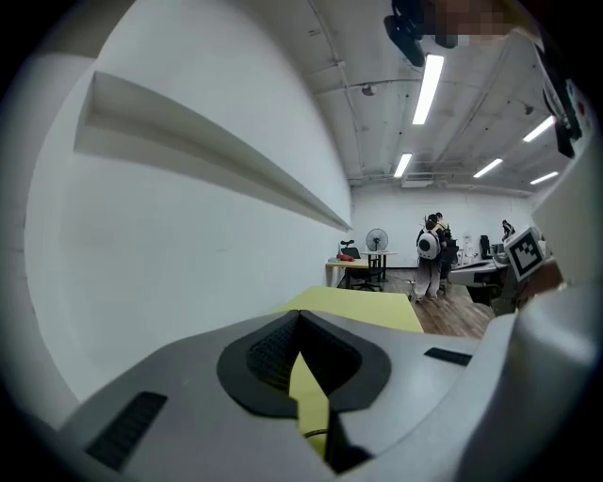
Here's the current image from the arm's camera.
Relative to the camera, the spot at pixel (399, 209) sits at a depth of 4.32 m.
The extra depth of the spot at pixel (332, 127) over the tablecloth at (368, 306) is 1.57 m.
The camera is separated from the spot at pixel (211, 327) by 0.51 m.
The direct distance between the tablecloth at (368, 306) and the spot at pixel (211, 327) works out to 0.73 m.
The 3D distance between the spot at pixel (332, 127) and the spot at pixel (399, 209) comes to 3.77 m.
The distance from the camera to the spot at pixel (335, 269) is 2.77 m.
